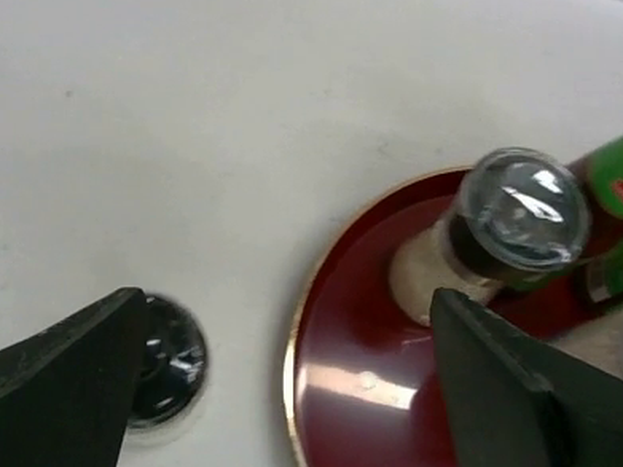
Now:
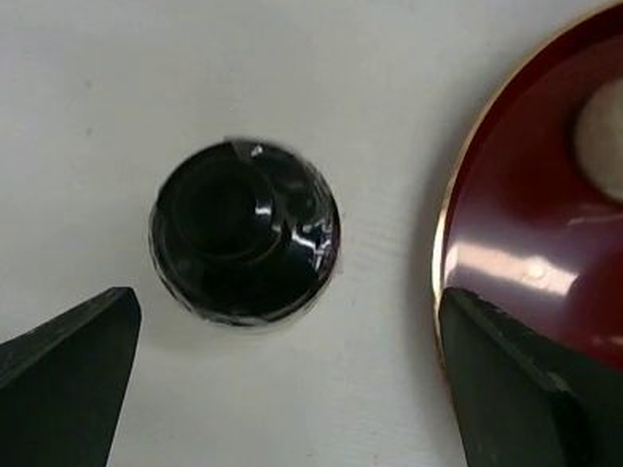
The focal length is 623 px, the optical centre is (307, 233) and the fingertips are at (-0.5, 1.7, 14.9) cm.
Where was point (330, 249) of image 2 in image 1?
[200, 368]
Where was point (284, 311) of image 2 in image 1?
[166, 415]
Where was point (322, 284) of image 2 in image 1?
[194, 394]
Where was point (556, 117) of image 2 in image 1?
[375, 263]
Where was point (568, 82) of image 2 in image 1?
[383, 237]
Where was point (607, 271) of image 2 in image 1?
[423, 380]
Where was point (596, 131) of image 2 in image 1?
[401, 274]
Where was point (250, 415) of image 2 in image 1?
out of view
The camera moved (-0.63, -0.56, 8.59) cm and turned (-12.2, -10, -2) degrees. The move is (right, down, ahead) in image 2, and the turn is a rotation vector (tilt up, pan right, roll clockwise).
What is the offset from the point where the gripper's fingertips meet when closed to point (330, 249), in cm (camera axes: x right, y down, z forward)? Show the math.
Match in image 1: (200, 368)
Lens distortion: small
Corrected for the turn = (200, 368) rotated by (12.2, 10, 2) degrees = (309, 230)
Parallax in x = 309 - 330 = -21 px
Pixels from centre = 309 - 307 = 2 px
Depth = (focal length × move right - pixels from centre × move ahead) / parallax = (623 × (-0.63) - 2 × 8.59) / (-21) = (-392.49 - 17.18) / (-21) = -409.67 / (-21) = 19.5 cm
Right of the camera = (x - centre x) × depth / focal length = (330 - 307) × 19.5 / 623 = 0.7 cm
Down from the camera = (y - centre y) × depth / focal length = (249 - 233) × 19.5 / 623 = 0.5 cm
From the fingertips = (right, down, depth) - fingertips = (0.7, 0.5, 19.5) - (-0.5, 1.7, 14.9) = (1.2, -1.2, 4.6) cm
Between the fingers? no
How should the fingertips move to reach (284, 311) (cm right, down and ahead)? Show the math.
Match in image 1: (166, 415)
Lens distortion: small
Corrected for the turn = (166, 415) rotated by (12.2, 10, 2) degrees = (277, 272)
Parallax in y = 272 - 311 = -39 px
Pixels from centre = 272 - 233 = 39 px
Depth = (focal length × move down - pixels from centre × move ahead) / parallax = (623 × (-0.56) - 39 × 8.59) / (-39) = (-348.88 - 335.01) / (-39) = -683.89 / (-39) = 17.5 cm
Right of the camera = (x - centre x) × depth / focal length = (284 - 307) × 17.5 / 623 = -0.6 cm
Down from the camera = (y - centre y) × depth / focal length = (311 - 233) × 17.5 / 623 = 2.2 cm
From the fingertips = (right, down, depth) - fingertips = (-0.6, 2.2, 17.5) - (-0.5, 1.7, 14.9) = (-0.1, 0.5, 2.6) cm
Between the fingers? no
